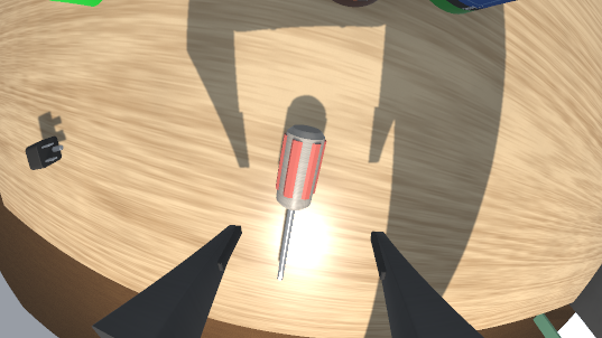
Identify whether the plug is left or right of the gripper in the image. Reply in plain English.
Looks like left.
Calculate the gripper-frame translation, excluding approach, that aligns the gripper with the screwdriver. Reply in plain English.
0.1 in left and 1.2 in up to line up with the screwdriver.
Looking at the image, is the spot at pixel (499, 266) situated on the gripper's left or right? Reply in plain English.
Right.
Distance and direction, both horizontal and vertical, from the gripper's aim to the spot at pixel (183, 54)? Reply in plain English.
Move 3.0 in left and 4.1 in up.
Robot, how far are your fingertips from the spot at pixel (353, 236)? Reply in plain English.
Close to 2.3 in.
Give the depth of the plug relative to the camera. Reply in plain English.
Somewhere near 4.7 in.
